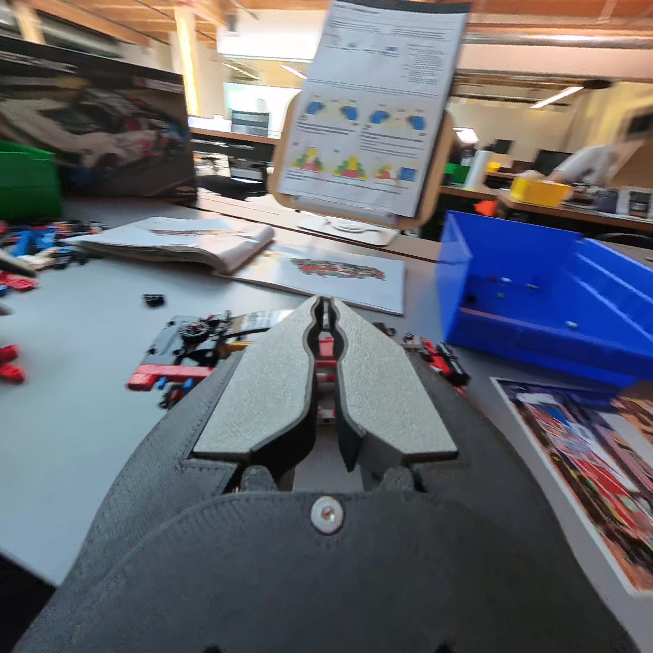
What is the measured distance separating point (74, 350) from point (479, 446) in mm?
312

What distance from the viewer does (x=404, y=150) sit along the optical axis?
52.9cm

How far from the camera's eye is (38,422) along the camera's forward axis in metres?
0.18

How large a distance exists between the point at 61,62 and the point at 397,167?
0.69 metres

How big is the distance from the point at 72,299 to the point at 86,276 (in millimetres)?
61

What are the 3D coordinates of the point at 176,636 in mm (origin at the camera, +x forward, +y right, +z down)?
(37, -20, 42)

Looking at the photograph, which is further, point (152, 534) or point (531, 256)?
point (531, 256)

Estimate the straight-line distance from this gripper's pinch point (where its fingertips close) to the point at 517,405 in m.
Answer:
0.22

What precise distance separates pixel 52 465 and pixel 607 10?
775.1 centimetres

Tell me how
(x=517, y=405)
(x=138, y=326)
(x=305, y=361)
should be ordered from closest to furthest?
(x=305, y=361), (x=517, y=405), (x=138, y=326)

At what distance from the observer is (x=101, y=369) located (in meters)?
0.23

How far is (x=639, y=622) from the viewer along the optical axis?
0.13 metres

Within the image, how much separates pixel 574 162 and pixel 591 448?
7.445 ft

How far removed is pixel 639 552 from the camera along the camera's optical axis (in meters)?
0.16

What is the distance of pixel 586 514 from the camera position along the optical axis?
175mm

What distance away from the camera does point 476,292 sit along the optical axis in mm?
446

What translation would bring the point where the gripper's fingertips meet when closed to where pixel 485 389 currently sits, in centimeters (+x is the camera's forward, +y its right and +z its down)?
(10.9, 15.3, 7.4)

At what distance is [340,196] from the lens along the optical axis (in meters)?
0.55

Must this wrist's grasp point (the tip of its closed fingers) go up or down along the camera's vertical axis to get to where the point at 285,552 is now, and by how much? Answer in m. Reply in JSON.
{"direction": "down", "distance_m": 0.051}

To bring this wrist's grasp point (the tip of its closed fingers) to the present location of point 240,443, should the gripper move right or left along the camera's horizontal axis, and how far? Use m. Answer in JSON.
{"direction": "left", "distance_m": 0.020}

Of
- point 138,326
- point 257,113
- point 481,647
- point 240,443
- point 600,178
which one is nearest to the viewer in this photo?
point 481,647

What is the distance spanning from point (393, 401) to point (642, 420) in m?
0.33

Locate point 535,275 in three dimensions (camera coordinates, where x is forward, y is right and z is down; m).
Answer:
(0.487, 0.372, -0.091)

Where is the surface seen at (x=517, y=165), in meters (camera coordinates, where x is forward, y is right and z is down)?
(4.203, 2.929, -2.465)

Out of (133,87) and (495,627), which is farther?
(133,87)

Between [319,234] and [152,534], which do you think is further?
[319,234]

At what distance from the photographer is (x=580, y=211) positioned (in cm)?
144.6
